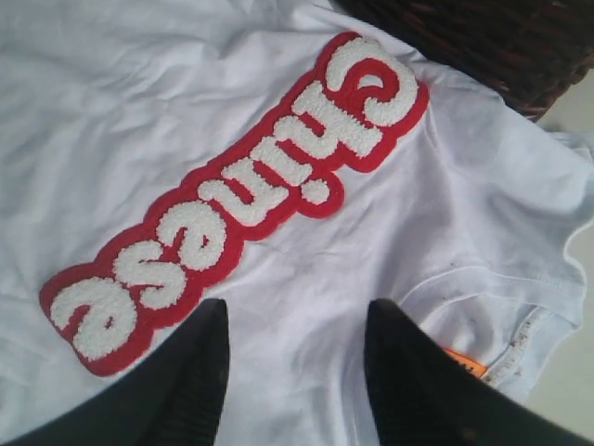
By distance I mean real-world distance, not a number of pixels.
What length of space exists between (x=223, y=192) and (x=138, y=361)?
114 mm

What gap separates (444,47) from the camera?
0.36m

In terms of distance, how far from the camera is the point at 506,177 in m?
0.32

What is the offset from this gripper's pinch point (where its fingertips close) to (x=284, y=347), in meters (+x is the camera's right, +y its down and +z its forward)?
(-0.008, 0.052, 0.153)

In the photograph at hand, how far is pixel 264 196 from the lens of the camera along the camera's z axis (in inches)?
12.20

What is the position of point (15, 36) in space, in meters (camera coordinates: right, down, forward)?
(-0.204, -0.122, 0.336)

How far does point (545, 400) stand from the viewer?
284 millimetres

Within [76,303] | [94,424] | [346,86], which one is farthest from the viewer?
[346,86]

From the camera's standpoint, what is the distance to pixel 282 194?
1.025 ft

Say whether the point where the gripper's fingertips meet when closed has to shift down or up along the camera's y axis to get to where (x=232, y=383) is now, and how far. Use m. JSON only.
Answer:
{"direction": "down", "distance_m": 0.068}

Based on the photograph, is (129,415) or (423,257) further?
(423,257)

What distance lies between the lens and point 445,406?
0.07 metres

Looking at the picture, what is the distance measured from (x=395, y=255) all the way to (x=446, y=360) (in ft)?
0.72

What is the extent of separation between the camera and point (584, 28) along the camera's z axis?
0.918 ft

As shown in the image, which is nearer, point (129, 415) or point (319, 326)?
point (129, 415)

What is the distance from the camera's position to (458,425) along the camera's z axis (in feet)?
0.22

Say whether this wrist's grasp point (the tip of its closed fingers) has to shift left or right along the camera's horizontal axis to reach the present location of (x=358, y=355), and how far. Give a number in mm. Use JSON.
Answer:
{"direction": "right", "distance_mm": 36}

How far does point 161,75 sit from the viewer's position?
339 mm

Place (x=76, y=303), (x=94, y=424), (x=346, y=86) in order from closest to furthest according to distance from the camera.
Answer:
1. (x=94, y=424)
2. (x=76, y=303)
3. (x=346, y=86)

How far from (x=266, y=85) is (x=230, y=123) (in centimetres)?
4.3

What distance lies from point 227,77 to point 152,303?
175mm

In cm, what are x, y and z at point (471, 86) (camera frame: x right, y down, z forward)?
(12.7, -8.4, 33.1)

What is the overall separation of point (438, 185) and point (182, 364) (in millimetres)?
271

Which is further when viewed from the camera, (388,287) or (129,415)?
(388,287)

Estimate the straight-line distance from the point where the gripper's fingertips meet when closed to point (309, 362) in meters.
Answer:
0.16

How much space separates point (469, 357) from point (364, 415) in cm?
7.6

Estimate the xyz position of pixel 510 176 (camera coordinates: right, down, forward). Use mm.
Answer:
(148, -19, 319)
